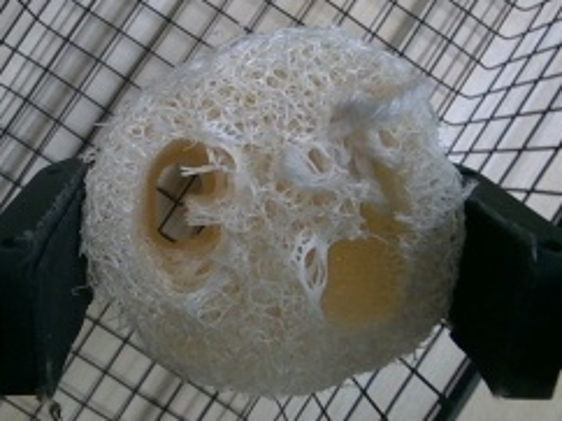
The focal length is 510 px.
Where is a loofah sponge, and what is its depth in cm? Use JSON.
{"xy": [275, 231], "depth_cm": 6.7}
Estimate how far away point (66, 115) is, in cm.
17.9
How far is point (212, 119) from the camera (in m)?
0.066
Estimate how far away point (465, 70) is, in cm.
18.9
